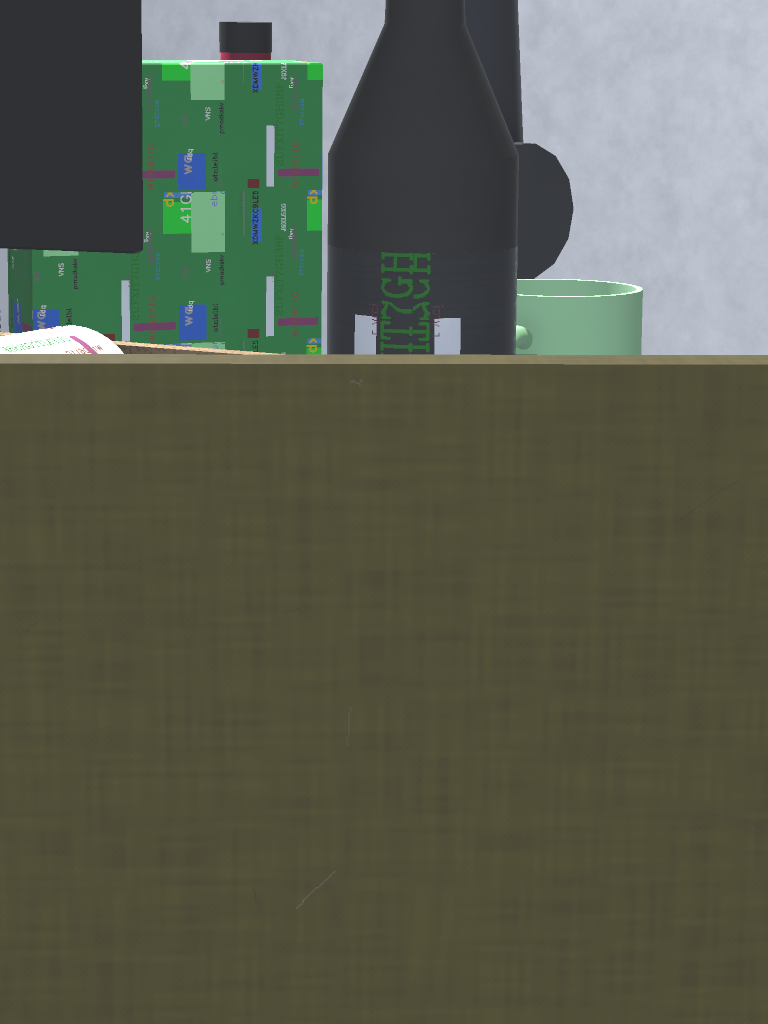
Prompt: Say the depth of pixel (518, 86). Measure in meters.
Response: 1.544 m

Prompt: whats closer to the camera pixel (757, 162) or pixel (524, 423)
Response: Pixel (524, 423)

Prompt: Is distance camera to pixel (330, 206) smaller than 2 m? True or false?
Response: True

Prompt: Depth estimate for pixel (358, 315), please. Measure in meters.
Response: 1.101 m

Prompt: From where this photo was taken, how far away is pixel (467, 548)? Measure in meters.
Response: 0.772 m

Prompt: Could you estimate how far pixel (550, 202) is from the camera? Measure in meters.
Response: 1.549 m

